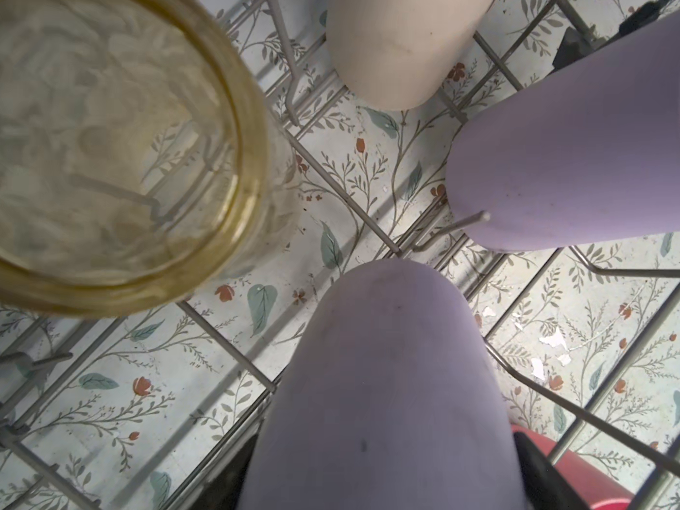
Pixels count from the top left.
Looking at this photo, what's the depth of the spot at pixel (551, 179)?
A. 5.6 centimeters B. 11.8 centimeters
B

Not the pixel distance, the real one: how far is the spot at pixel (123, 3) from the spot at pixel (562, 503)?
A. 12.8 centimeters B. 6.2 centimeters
A

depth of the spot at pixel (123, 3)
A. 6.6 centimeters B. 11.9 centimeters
A

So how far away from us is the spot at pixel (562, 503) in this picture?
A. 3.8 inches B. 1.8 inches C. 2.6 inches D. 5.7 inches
C

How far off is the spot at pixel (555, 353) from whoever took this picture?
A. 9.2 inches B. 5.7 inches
A

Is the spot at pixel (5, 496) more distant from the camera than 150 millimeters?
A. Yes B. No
A

